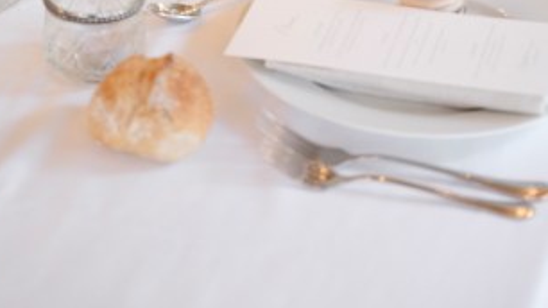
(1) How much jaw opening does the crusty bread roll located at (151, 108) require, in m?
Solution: My estimate is 0.08m.
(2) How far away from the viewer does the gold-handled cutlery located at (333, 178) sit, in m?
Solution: The gold-handled cutlery located at (333, 178) sits about 1.55m away.
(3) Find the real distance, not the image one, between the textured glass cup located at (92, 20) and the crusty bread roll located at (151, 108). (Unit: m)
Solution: Straight line: 0.10m.
